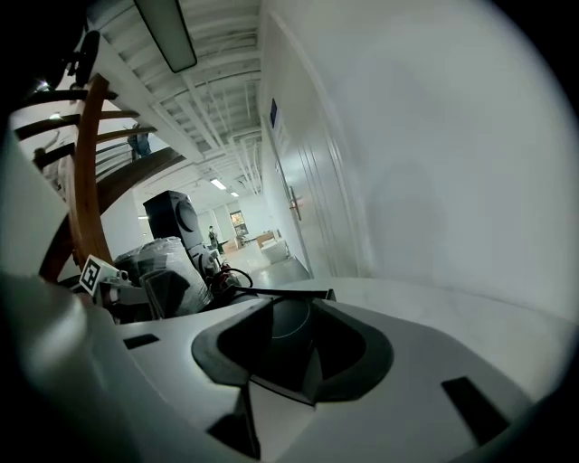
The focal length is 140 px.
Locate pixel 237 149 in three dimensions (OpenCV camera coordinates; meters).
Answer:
(-1.013, -1.545, 2.238)

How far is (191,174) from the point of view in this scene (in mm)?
2731

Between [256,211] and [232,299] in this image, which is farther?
[256,211]

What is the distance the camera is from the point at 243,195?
4.707m

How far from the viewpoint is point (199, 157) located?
2.142m

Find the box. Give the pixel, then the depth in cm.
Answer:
(271,293), 24.2 cm

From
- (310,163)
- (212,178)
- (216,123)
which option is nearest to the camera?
(310,163)

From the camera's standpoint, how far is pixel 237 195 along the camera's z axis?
466.2cm

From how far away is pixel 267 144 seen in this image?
1.717 metres

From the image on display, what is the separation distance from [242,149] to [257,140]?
0.359m

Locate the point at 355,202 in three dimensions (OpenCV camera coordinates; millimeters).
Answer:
(229, -108, 461)

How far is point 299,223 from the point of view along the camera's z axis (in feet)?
4.775

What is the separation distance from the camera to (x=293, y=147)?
863 mm

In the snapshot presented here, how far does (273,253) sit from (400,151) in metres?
3.776

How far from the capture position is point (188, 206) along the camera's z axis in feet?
6.315

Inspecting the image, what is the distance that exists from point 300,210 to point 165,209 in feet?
6.040

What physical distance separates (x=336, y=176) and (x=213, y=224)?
5.307 meters

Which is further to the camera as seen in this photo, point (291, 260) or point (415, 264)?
point (291, 260)
